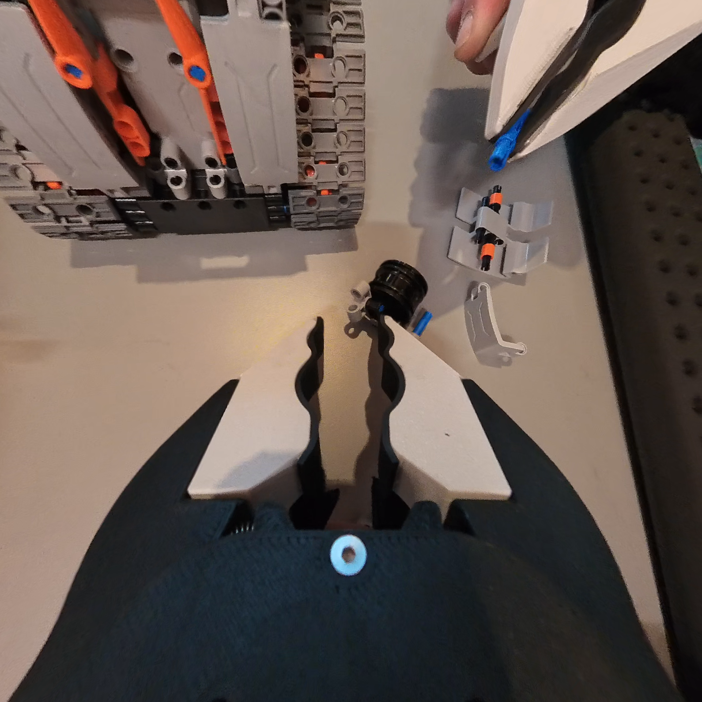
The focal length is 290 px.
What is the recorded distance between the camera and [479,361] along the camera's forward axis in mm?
178

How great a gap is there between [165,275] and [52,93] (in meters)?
0.08

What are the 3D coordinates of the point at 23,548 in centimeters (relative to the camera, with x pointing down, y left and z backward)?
(8.5, 14.1, -12.7)

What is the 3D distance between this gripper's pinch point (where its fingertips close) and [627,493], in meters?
0.19

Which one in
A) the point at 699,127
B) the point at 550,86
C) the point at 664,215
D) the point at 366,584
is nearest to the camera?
the point at 366,584

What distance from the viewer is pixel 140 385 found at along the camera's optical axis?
147mm

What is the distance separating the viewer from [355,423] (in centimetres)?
16.0

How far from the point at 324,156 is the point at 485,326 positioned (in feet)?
0.39

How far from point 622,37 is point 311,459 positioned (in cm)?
14.1

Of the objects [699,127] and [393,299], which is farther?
[699,127]

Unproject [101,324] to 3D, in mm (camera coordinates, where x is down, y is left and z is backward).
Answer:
(-13, 128, -151)

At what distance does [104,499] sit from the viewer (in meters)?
0.14

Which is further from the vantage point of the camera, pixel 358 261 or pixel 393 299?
pixel 358 261

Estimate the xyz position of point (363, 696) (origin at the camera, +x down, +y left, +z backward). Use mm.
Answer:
(43, -2, -36)

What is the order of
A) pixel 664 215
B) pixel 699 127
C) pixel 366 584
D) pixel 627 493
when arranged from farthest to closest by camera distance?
pixel 699 127, pixel 664 215, pixel 627 493, pixel 366 584

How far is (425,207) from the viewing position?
0.644 feet

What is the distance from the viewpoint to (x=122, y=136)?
11.1 cm

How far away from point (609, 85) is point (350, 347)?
135 millimetres

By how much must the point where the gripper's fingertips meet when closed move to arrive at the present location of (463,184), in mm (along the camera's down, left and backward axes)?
(-101, -78, -53)

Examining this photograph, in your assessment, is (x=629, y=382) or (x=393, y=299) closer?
(x=393, y=299)

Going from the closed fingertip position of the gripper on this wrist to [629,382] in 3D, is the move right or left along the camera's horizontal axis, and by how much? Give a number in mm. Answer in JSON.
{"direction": "right", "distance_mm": 171}

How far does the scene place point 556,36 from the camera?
7.8 cm

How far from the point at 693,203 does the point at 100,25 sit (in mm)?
334

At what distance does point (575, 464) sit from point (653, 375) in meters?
0.07

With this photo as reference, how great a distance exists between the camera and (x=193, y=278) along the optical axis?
0.536 ft

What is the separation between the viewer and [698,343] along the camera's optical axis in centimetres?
17.9

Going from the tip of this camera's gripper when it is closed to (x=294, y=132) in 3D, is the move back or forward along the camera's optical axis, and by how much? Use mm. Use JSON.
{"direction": "back", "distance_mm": 44}
